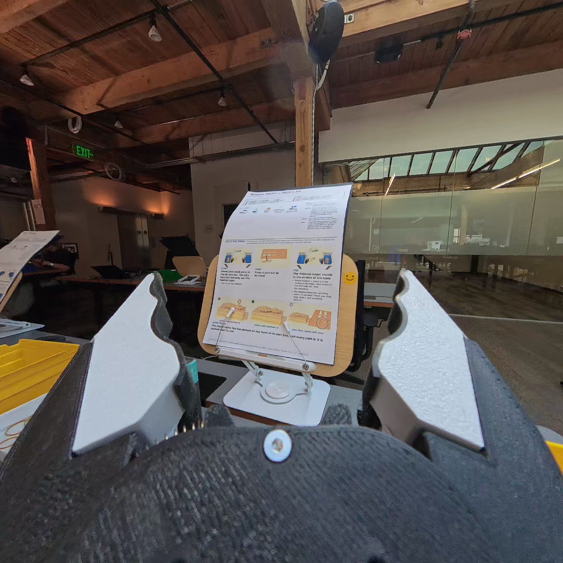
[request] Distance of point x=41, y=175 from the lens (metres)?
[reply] 4.14 m.
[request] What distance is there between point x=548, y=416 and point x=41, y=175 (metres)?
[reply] 7.01 m.
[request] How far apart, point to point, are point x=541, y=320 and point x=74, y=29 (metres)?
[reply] 6.67 m.
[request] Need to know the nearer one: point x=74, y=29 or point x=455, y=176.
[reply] Point x=74, y=29.
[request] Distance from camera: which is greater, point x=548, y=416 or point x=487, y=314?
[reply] Point x=487, y=314.
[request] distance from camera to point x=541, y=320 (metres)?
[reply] 3.19 m.
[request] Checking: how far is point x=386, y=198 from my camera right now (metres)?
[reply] 3.73 m.
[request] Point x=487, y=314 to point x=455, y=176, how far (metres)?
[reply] 2.10 m.
